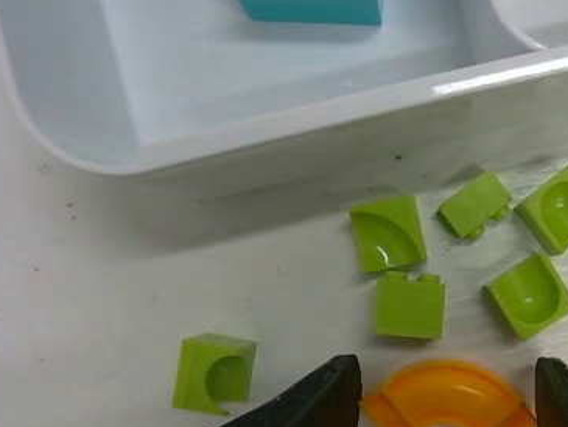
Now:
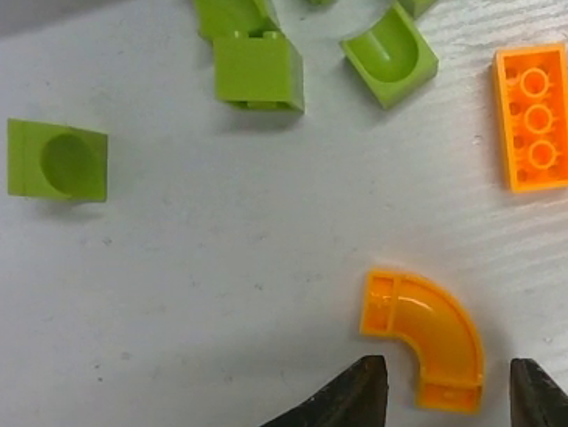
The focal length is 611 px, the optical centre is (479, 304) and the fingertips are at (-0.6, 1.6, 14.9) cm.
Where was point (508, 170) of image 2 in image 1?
out of view
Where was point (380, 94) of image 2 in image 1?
[519, 331]
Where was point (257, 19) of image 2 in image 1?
[411, 254]
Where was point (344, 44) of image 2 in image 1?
[490, 283]
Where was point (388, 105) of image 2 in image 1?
[524, 338]
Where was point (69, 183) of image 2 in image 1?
[222, 394]
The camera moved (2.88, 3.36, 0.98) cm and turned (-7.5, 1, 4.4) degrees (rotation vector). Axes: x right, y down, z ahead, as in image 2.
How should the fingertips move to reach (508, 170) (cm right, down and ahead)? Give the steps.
Same point in image 1: out of view, so can't triangulate
Depth by eye ≈ 14.4 cm
Right of the camera = (x − centre x) × depth ÷ focal length = (508 − 479) × 14.4 ÷ 611 = 0.7 cm
Down from the camera = (y − centre y) × depth ÷ focal length = (170 − 304) × 14.4 ÷ 611 = -3.2 cm
From the fingertips = (right, down, depth) − fingertips = (0.7, -3.2, 14.4) − (-0.6, 1.6, 14.9) = (1.3, -4.8, -0.5) cm
Between the fingers? no
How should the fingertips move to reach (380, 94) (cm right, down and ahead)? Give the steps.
Same point in image 1: (519, 331)
Lens distortion: small
Corrected for the turn = (519, 331) rotated by (7.5, -1, -4.4) degrees = (507, 248)
Shift in y = 248 − 94 = 154 px
Pixels from centre = 248 − 304 = -56 px
Depth = (focal length × move down − pixels from centre × move ahead) ÷ shift = (611 × 3.36 − (-56) × 0.98) ÷ 154 = (2052.96 − (-54.88)) ÷ 154 = 2107.84 ÷ 154 = 13.7 cm
Right of the camera = (x − centre x) × depth ÷ focal length = (380 − 479) × 13.7 ÷ 611 = -2.2 cm
Down from the camera = (y − centre y) × depth ÷ focal length = (94 − 304) × 13.7 ÷ 611 = -4.7 cm
From the fingertips = (right, down, depth) − fingertips = (-2.2, -4.7, 13.7) − (-0.6, 1.6, 14.9) = (-1.6, -6.3, -1.2) cm
Between the fingers? no
